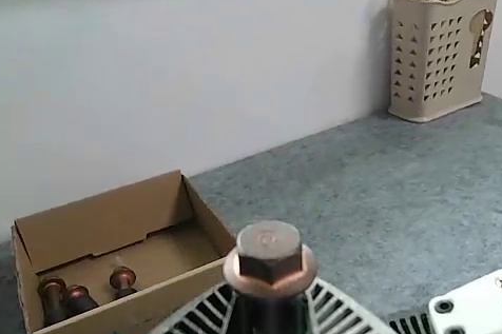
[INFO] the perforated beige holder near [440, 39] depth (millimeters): 606
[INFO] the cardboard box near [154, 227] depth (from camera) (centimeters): 45.6
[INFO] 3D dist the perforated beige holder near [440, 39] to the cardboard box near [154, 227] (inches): 16.7
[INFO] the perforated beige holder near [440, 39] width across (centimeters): 13.3
